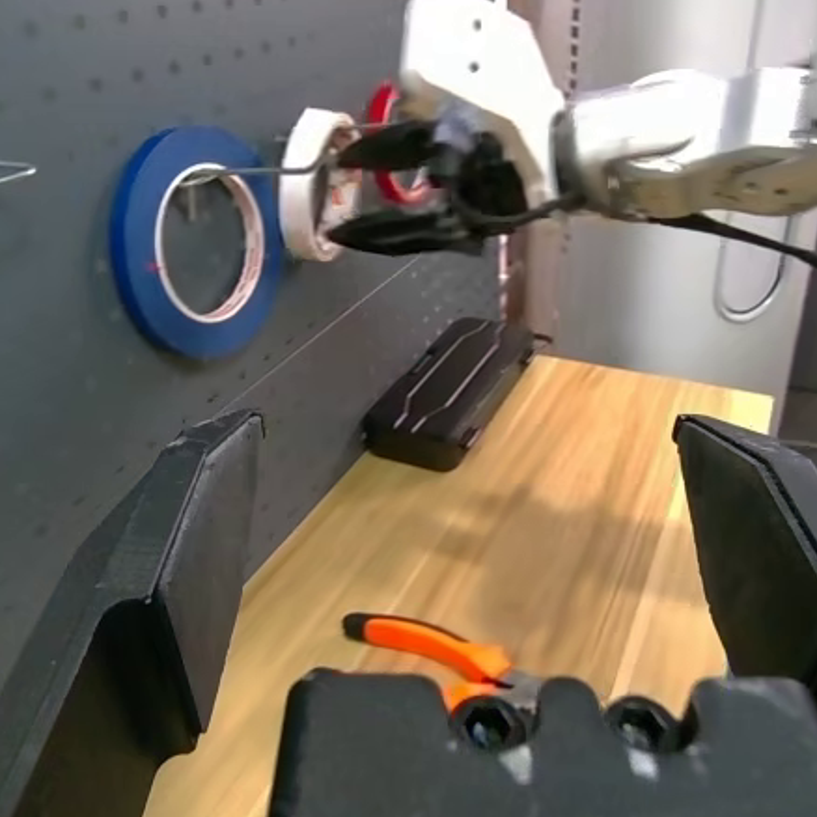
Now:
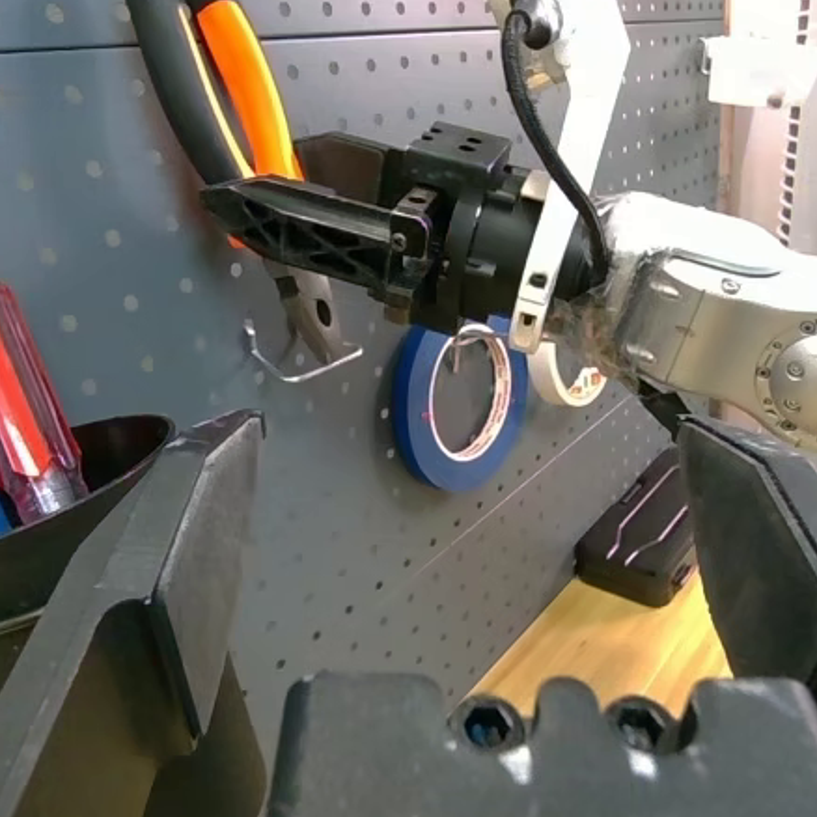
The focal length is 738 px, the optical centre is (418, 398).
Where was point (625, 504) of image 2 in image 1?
[415, 374]
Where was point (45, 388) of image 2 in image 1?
out of view
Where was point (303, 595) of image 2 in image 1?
[13, 484]
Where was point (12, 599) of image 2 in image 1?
out of view
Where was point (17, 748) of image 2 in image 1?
on the gripper
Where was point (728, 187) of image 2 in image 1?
hidden
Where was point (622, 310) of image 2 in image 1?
moved
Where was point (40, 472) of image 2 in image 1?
out of view
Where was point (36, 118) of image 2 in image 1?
out of view
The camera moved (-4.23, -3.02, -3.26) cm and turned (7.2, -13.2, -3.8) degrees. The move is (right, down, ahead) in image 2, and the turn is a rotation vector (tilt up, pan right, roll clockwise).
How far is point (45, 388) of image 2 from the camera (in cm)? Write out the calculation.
In image 1: out of view, so can't triangulate
Depth ~ 22.4 cm
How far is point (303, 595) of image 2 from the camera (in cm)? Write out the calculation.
In image 1: (13, 484)
Lens distortion: small
Corrected for the turn = (13, 484) rotated by (-7.2, 13.2, 3.8) degrees = (200, 548)
Shift in x = 200 - 303 = -103 px
Pixels from centre = 200 - 418 = -218 px
Depth = (focal length * move right - pixels from centre * move ahead) / shift = (738 * (-4.23) - (-218) * (-3.26)) / (-103) = (-3121.74 - 710.68) / (-103) = -3832.42 / (-103) = 37.2 cm
